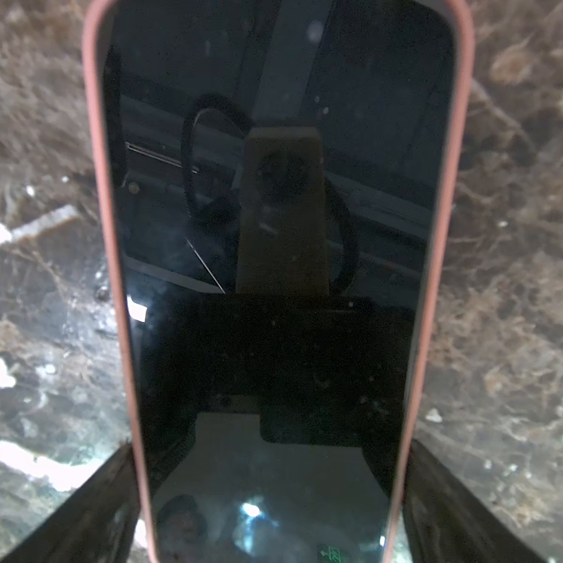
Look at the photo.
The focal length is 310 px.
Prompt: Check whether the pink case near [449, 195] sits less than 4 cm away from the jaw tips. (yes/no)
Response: No.

